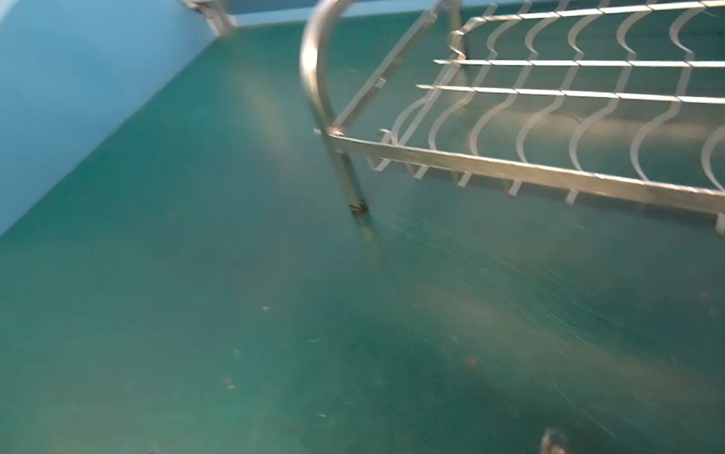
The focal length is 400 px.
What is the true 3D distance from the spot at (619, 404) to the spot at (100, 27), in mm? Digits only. 821
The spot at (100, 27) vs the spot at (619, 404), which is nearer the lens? spot at (619, 404)
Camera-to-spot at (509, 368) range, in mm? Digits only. 246
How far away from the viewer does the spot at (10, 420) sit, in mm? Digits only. 334
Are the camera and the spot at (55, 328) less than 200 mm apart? No.
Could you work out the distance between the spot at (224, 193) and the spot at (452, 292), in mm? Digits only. 288
